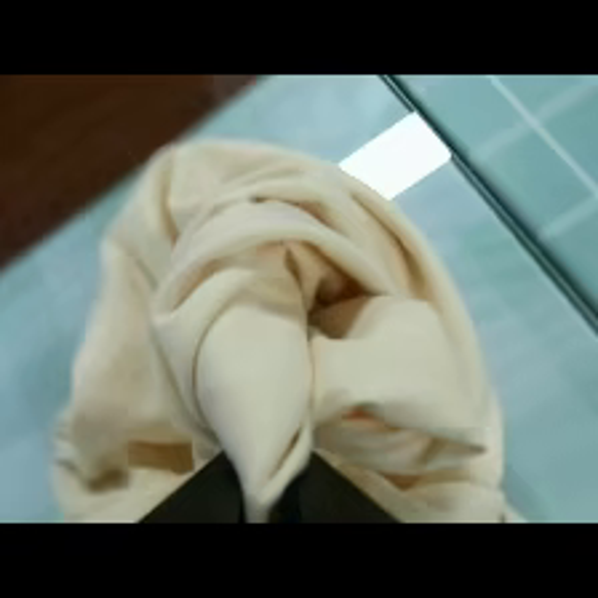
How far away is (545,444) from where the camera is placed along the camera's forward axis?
0.261 meters

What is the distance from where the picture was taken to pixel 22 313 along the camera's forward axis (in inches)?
14.15

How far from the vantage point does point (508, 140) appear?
0.301 meters

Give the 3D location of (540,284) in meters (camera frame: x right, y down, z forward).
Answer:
(0.128, -0.022, 0.280)

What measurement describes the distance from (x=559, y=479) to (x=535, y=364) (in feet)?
0.162

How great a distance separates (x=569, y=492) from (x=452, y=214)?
137 mm

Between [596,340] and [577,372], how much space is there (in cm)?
1.7

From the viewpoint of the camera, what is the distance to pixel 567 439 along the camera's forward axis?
25.9 centimetres

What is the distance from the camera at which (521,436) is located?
0.264 m

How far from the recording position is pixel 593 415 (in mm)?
259

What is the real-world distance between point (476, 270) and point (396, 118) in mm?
95

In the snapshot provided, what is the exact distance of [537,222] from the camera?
28.7cm

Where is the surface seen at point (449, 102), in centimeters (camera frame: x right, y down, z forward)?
(9.8, -11.8, 31.6)

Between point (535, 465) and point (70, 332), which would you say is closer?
point (535, 465)

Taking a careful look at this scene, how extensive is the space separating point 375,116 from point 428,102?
2.8cm

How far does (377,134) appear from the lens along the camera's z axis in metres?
0.324

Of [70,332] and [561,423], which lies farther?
[70,332]

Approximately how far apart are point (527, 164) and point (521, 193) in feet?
0.050

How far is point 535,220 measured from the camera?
0.944ft

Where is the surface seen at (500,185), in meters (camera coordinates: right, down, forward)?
(0.117, -0.071, 0.297)
